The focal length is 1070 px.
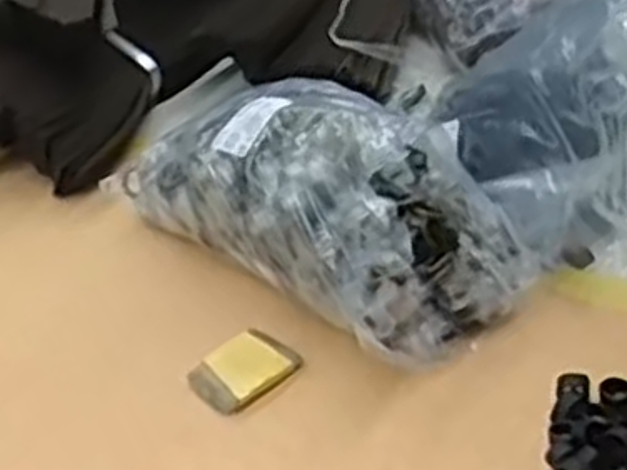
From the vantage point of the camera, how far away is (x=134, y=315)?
2.303 ft

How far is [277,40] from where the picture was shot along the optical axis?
861mm

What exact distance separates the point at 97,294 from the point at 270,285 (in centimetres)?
12.9

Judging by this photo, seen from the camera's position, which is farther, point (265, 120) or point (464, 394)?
point (265, 120)

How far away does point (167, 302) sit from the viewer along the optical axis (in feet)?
2.31

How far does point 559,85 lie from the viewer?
60.5 centimetres

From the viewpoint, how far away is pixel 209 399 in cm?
62.4

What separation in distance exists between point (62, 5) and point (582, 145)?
1.482 ft

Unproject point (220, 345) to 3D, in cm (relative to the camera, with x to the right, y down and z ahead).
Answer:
(-5.6, 6.7, 65.0)

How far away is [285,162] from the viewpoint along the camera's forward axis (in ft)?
2.12

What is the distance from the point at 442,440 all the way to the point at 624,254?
7.18 inches

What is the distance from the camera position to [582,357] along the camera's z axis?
0.65 meters

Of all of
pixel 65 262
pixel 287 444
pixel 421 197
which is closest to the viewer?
pixel 287 444

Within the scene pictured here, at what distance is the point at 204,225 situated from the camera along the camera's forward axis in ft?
2.33

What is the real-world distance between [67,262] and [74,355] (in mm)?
96

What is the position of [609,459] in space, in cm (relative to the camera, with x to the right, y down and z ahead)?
(15.1, 11.4, 54.6)

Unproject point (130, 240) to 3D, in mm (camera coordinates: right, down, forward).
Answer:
(-129, 4, 763)

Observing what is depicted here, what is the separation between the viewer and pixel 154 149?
2.508 ft

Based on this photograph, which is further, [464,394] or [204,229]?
[204,229]

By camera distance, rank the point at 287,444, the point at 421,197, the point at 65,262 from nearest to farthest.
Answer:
the point at 287,444
the point at 421,197
the point at 65,262

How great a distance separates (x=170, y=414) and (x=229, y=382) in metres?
0.04

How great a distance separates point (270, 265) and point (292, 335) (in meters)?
0.04

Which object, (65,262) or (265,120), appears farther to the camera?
(65,262)
